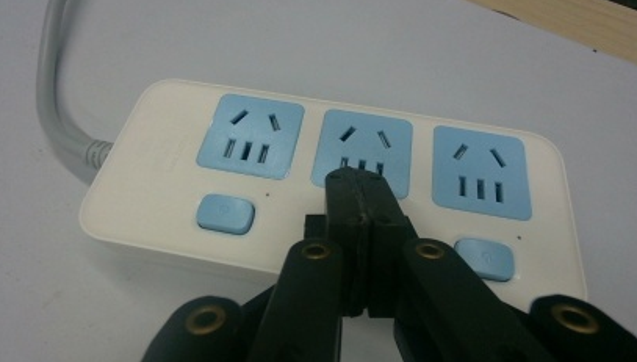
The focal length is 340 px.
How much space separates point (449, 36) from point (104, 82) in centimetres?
19.4

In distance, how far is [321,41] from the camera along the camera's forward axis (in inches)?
7.67

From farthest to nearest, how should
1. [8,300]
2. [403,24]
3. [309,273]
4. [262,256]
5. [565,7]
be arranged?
[565,7] → [403,24] → [8,300] → [262,256] → [309,273]

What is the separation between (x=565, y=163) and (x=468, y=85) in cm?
6.1

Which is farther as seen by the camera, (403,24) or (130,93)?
(403,24)

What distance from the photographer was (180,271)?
5.24 inches

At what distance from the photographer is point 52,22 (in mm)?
194

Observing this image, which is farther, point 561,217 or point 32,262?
point 32,262

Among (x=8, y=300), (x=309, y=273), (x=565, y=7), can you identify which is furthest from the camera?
(x=565, y=7)

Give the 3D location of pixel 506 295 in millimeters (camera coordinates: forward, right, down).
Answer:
(102, 57, 35)

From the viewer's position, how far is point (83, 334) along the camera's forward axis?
122mm

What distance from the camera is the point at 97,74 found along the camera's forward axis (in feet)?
0.592

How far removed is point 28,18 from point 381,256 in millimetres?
252

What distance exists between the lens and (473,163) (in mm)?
122

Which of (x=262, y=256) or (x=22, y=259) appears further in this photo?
(x=22, y=259)

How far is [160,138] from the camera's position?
12.7cm

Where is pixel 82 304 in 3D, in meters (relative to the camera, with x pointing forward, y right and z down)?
(0.127, -0.088, 0.046)

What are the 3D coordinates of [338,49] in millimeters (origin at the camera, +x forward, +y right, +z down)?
(192, 12, -75)

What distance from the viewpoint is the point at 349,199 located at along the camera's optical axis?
0.085 meters

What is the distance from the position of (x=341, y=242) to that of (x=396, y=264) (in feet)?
0.042

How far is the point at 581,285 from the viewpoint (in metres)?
0.103

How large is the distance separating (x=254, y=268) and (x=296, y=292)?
48 millimetres

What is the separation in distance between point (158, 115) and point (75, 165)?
0.186 feet
